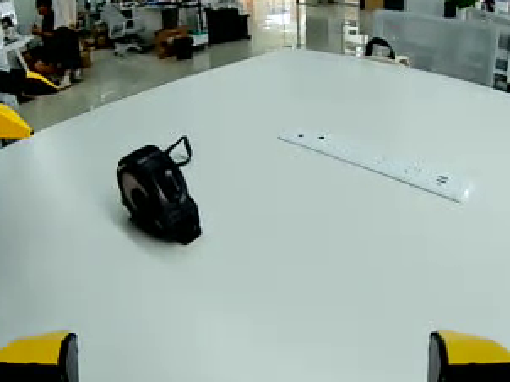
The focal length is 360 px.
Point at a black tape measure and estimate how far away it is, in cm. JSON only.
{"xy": [157, 200], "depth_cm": 33.6}
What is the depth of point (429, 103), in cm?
68.3
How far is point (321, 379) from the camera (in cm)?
21.8
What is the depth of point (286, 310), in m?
0.28
